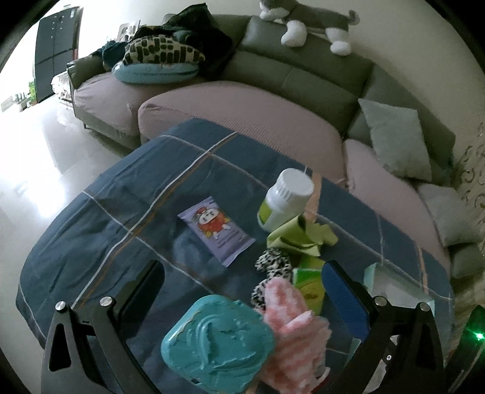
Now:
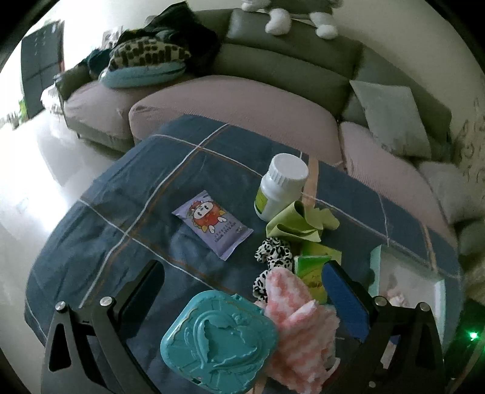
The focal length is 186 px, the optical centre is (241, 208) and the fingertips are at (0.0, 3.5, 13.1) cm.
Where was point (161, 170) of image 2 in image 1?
[169, 172]
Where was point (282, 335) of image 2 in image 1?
[279, 341]
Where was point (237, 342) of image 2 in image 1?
[237, 345]
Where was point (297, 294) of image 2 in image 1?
[295, 304]
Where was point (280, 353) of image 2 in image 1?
[275, 358]
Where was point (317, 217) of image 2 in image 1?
[317, 232]
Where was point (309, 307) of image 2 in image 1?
[305, 316]
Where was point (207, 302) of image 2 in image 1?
[211, 306]
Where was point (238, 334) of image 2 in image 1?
[239, 338]
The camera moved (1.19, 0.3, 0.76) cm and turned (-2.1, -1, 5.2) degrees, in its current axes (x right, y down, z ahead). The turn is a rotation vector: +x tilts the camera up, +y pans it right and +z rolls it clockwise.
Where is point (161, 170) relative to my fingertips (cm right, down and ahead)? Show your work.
Match in image 1: (169, 172)
Lens distortion: small
Without the rotation = (169, 172) rotated by (2.1, 1, -5.2) degrees = (169, 172)
Disparity in x = 169 - 161 = 8 px, too small to triangulate
Depth: about 28.7 cm
Right of the camera: about -13.4 cm
Down from the camera: about -6.3 cm
Offset = (right, down, depth) - fingertips = (-13.4, -6.3, 28.7) - (0.0, 3.5, 13.1) = (-13.4, -9.8, 15.6) cm
Would closing now pinch that exact spot? no
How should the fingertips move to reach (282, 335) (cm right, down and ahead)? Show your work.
Match in image 1: (279, 341)
Lens distortion: too large to triangulate
Depth: about 13.3 cm
Right of the camera: about 3.6 cm
Down from the camera: about 11.2 cm
Offset = (right, down, depth) - fingertips = (3.6, 11.2, 13.3) - (0.0, 3.5, 13.1) = (3.6, 7.7, 0.2) cm
Would closing now pinch that exact spot? no
